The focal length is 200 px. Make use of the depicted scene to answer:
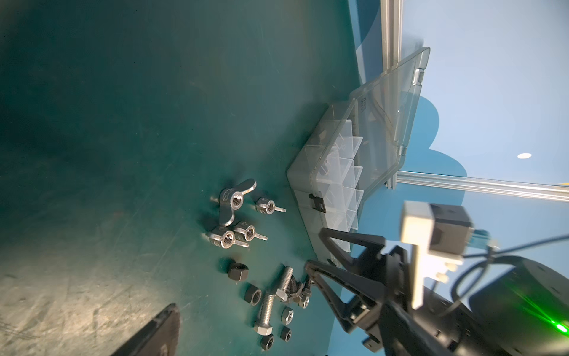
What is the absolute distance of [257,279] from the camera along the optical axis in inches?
10.78

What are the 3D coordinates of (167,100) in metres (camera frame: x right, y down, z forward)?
(-0.082, -0.060, 0.144)

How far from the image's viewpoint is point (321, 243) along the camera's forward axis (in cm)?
38.2

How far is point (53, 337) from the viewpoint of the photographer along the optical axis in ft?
0.373

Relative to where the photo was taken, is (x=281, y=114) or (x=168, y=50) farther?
(x=281, y=114)

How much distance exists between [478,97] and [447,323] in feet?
1.685

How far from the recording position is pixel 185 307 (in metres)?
0.184

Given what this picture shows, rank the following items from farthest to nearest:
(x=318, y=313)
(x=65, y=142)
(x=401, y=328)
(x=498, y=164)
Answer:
(x=498, y=164) → (x=318, y=313) → (x=65, y=142) → (x=401, y=328)

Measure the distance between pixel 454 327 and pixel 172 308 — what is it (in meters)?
0.268

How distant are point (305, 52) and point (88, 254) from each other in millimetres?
309

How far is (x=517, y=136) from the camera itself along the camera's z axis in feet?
1.729

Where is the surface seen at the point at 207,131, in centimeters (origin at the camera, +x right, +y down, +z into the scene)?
(-6.5, -4.6, 17.4)

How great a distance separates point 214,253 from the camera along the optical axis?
0.203 meters

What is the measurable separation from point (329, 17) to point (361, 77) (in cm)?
21.8

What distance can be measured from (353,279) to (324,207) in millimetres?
93

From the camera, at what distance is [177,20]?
14.1 cm

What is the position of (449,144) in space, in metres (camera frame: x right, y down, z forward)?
(0.527, -0.131, 0.627)

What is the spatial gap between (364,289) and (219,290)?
16.1 centimetres

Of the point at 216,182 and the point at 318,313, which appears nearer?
the point at 216,182

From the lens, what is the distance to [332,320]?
67.3 cm

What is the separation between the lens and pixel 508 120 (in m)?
0.496

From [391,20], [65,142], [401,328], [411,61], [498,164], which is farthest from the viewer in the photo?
[498,164]

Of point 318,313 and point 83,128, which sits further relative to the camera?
point 318,313
